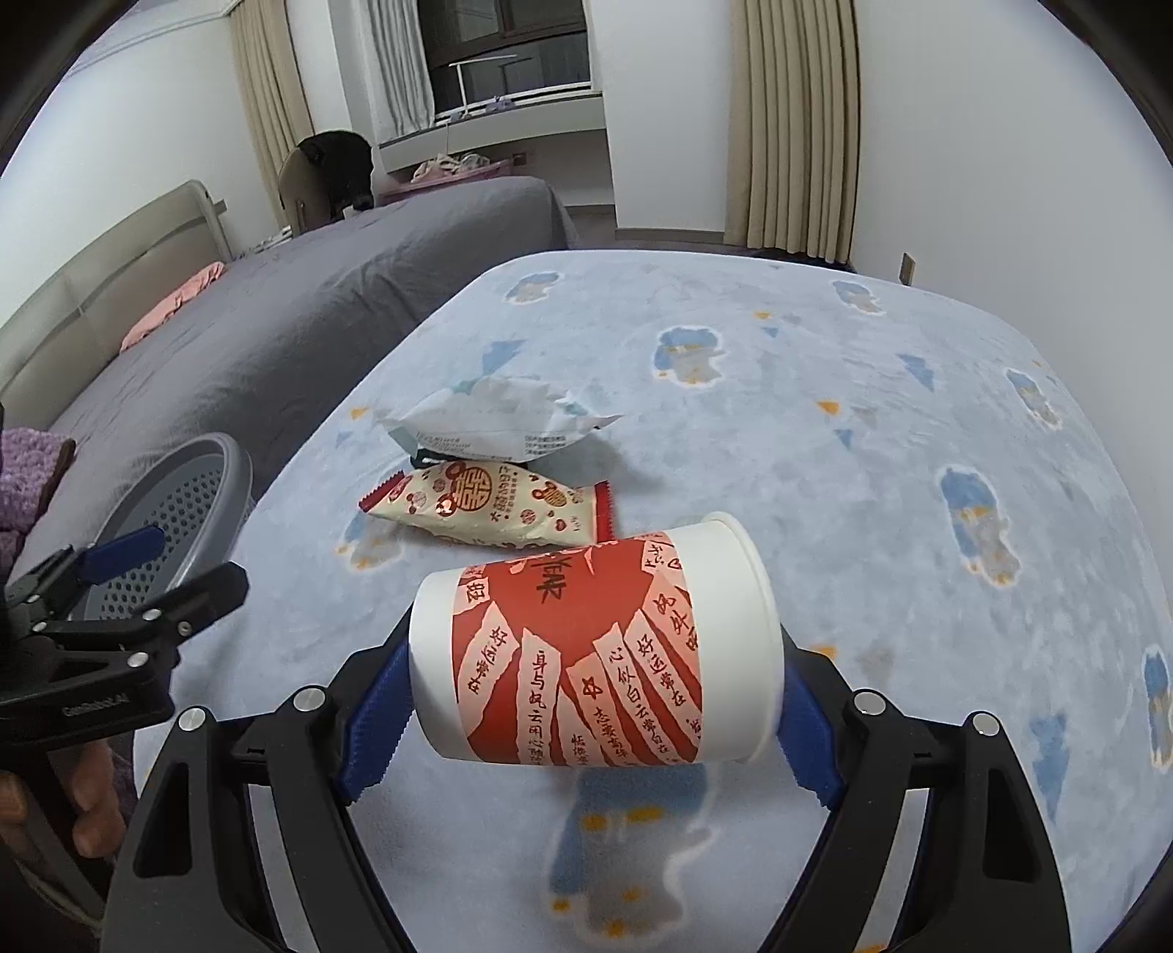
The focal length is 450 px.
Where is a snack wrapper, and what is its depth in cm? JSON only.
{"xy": [466, 501], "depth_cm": 20.7}
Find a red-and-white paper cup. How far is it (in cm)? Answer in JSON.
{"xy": [624, 653], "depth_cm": 8.9}
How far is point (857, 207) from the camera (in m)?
1.25
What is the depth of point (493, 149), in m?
1.96
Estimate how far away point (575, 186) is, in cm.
213.5
